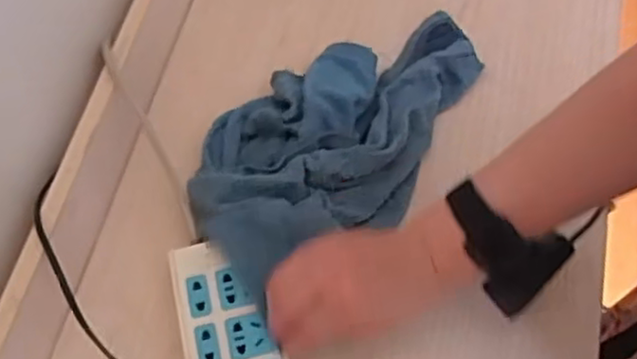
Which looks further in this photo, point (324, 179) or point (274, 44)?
point (274, 44)

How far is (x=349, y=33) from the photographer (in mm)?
684

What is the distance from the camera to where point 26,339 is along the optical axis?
0.52 metres

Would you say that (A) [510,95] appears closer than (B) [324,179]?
No

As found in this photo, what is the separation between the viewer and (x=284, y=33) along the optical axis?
0.68 meters

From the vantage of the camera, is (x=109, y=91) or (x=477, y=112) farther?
(x=477, y=112)

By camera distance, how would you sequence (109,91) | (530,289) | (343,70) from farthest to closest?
(343,70), (109,91), (530,289)

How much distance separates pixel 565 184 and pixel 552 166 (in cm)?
1.4

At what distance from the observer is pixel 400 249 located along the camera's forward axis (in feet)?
1.68

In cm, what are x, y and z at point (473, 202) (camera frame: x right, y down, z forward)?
(11.4, 1.7, 50.5)

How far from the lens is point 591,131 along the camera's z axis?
0.42m

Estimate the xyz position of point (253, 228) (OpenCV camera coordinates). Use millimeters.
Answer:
(-51, 39, 539)

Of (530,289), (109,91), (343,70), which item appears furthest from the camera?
(343,70)

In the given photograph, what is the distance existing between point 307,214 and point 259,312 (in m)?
0.08

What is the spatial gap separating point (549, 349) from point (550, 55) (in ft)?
0.93

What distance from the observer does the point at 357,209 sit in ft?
1.88

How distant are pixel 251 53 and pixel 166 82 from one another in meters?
0.09

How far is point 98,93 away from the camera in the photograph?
0.56 m

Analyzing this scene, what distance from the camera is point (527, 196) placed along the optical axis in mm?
449

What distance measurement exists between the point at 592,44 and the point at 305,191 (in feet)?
1.05

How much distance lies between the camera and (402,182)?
22.96 inches

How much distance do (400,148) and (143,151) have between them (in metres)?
0.23

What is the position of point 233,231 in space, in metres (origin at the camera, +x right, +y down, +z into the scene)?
(-0.067, 0.041, 0.542)
